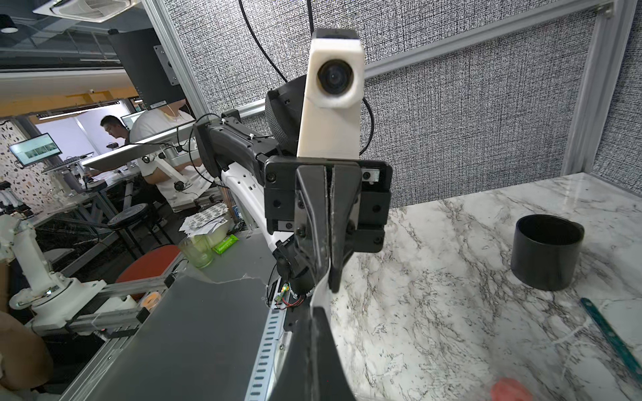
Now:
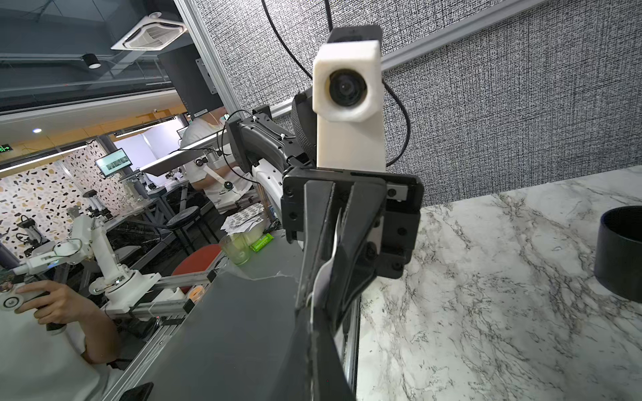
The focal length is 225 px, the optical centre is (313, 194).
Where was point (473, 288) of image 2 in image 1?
[423, 283]
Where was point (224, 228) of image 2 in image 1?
[183, 229]
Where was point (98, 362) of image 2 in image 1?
[20, 388]
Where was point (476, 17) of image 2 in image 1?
[431, 46]
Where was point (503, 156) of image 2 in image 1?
[447, 167]
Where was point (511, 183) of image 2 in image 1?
[453, 190]
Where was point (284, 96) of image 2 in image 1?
[253, 96]
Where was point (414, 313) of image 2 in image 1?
[375, 307]
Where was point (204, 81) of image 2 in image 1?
[163, 69]
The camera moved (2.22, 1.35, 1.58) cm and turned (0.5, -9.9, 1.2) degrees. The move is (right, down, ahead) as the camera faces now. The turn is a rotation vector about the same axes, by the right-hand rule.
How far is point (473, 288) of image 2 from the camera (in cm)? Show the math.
Same point in image 1: (423, 283)
Lens distortion: small, but non-square pixels can throw off triangulation
Estimated depth ≈ 41.9 cm
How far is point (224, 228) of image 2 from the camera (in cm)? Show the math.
Same point in image 1: (183, 229)
Lens distortion: small
Without the rotation = (183, 229) rotated by (-0.5, 9.9, -1.2) degrees = (231, 230)
Parallax in x = 231 - 224 = 7 px, too small to triangulate
Estimated depth ≈ 92.6 cm
